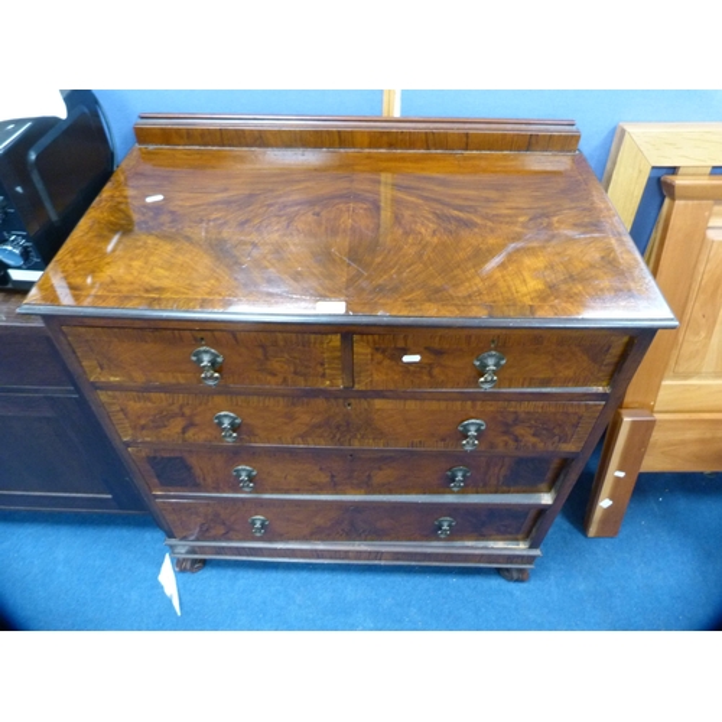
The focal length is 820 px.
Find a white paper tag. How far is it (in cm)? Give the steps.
Position in the image: (169, 582)
Endpoints: (166, 555), (178, 615)
Span in pixels = sqrt((178 - 166)^2 + (615 - 555)^2) = 61 px
Real span ≈ 12.8 cm
Distance from the camera = focal length * real span / span in pixels = 820 * 12.8 / 61 = 172.1 cm
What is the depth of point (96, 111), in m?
1.451
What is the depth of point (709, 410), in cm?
168.9
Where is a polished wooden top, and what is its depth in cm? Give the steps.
Position in the image: (353, 238)
Endpoints: (75, 233), (636, 250)
Span in pixels = sqrt((636 - 75)^2 + (250 - 233)^2) = 561 px
Real span ≈ 83.5 cm
Distance from the camera = focal length * real span / span in pixels = 820 * 83.5 / 561 = 122.0 cm
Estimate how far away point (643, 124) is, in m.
1.438
